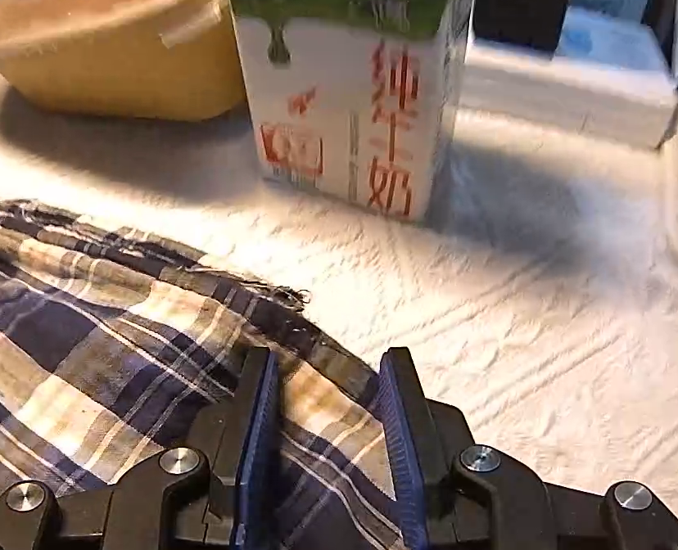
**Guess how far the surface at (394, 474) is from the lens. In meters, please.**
0.090 meters.

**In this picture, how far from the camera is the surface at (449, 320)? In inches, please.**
5.9 inches.

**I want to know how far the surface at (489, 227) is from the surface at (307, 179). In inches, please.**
2.6 inches.

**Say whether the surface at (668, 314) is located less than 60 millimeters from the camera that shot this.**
No.

